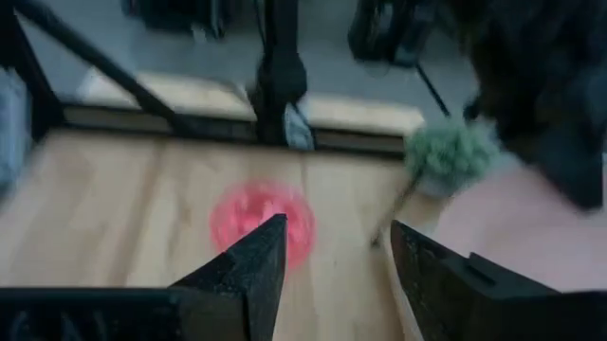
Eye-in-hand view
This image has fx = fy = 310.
Suppose the picture is rotated 180 degrees. Which side of the gripper would the green plant @ 450,154 then be on, right or left?
Options: left | right
=> left
Would someone who claims the green plant @ 450,154 lies right of the image centre be mistaken?
Options: no | yes
=> no
